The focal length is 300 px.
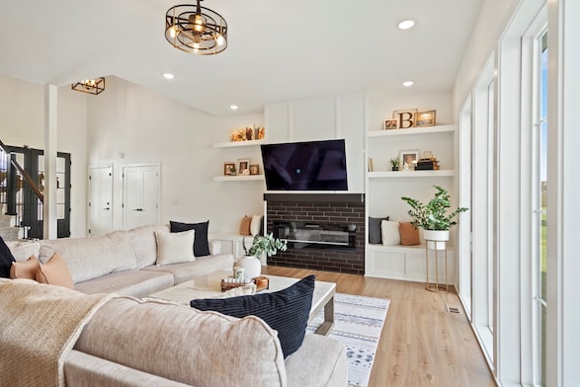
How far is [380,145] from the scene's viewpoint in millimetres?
4987

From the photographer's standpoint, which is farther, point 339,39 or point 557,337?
point 339,39

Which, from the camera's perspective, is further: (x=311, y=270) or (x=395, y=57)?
(x=311, y=270)

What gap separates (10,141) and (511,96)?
829 cm

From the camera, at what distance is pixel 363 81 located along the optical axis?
417 cm

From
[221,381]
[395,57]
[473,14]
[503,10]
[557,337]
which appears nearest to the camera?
[221,381]

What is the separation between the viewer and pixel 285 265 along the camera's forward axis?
5251 millimetres

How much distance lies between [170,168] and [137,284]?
436cm

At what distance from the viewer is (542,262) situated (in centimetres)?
184

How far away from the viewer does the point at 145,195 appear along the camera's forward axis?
22.7ft

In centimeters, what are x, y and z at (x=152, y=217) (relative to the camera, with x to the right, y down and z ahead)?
(-315, 55, 686)

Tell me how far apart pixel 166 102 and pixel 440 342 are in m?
6.54

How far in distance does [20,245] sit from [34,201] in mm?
3725

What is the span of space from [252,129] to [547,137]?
4747 millimetres

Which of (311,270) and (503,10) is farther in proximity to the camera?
(311,270)

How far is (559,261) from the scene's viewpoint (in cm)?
118

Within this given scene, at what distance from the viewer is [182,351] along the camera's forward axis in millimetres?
828

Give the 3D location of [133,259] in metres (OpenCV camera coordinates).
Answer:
(-1.68, 0.70, 3.21)

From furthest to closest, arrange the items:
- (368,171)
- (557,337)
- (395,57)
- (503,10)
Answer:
1. (368,171)
2. (395,57)
3. (503,10)
4. (557,337)

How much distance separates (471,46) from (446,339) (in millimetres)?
2748

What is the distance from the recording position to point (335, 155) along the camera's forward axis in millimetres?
4629

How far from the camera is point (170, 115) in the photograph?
659cm

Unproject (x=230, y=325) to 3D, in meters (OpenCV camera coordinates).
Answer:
(-0.17, 0.38, 0.87)
